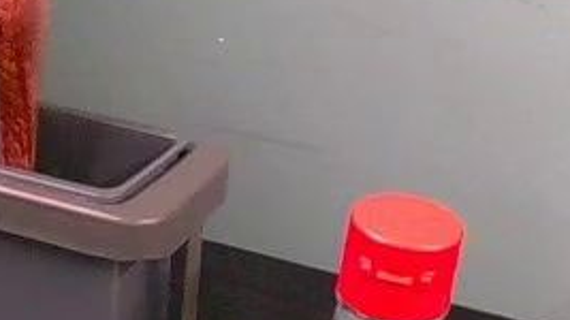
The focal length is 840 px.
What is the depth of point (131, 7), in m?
0.808
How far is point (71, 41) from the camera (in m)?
0.839
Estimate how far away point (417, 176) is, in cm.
80.5
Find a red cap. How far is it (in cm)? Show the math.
Pixel: (404, 242)
Edge pixels: (345, 248), (454, 269)
Size in the image = √((454 − 345)² + (269 − 248)²) = 111 px
Actual size ≈ 2.7 cm
Depth = focal length × actual size / size in the image = 840 × 2.7 / 111 = 20.4 cm
